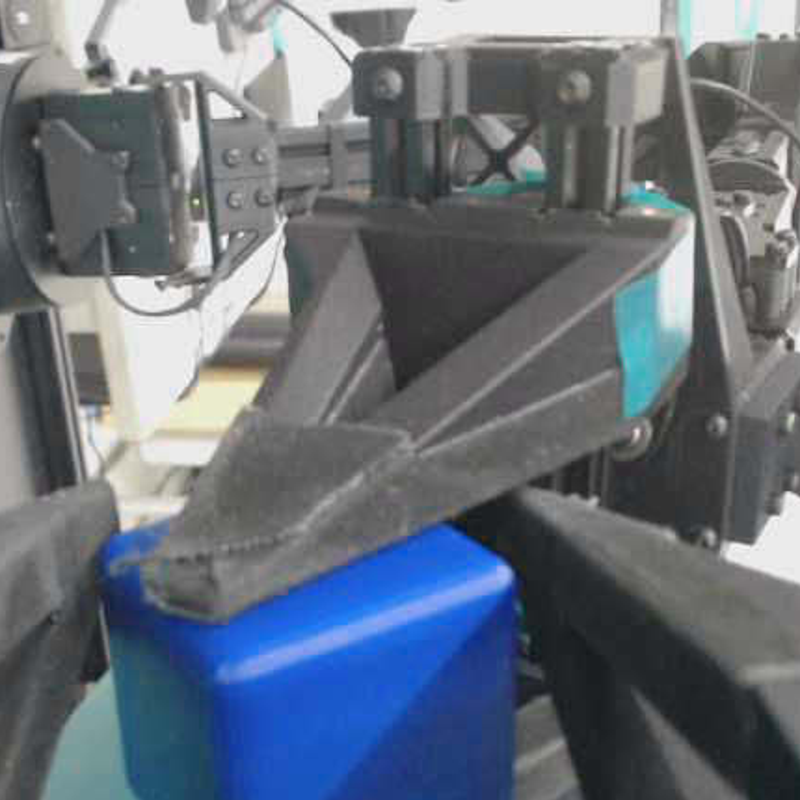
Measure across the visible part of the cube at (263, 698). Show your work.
True size ≈ 4.8 cm
Edge pixels: (120, 700), (514, 697)
Apparent size = √((514 − 120)² + (700 − 697)²) = 394 px
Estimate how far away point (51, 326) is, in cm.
70.8
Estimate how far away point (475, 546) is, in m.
0.15
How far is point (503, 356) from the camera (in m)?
0.16
